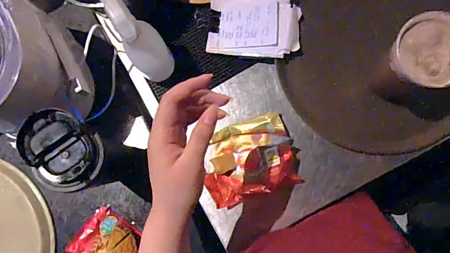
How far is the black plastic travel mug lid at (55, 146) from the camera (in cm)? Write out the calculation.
Edge pixels: (23, 123), (95, 178)
Physical size ≈ 11.4 cm
Apparent size = √((95 − 23)² + (178 − 123)²) = 91 px
Focal length ≈ 330 px
Distance from the camera = focal length × physical size ÷ apparent size = 330 × 11.4 ÷ 91 = 41.3 cm
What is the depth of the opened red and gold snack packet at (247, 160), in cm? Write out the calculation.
Edge pixels: (204, 182), (296, 148)
Physical size ≈ 17.1 cm
Apparent size = √((296 − 204)² + (182 − 148)²) = 98 px
Distance from the camera = focal length × physical size ÷ apparent size = 330 × 17.1 ÷ 98 = 57.6 cm
